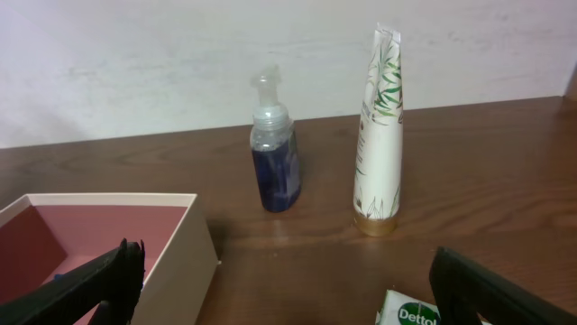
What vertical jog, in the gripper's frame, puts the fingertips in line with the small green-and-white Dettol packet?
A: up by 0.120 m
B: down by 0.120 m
B
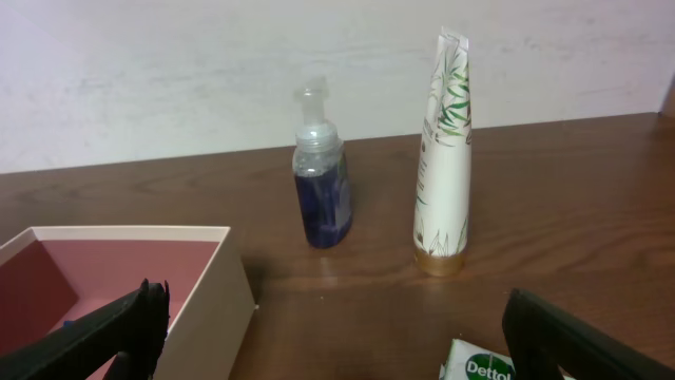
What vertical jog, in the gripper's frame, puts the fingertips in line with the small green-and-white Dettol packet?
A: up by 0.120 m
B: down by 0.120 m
B
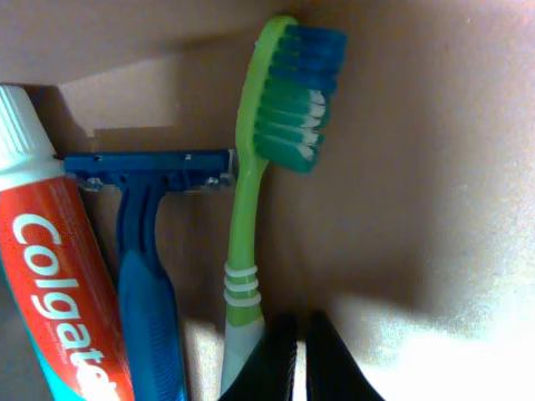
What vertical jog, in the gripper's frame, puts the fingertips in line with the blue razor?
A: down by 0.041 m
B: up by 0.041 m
B
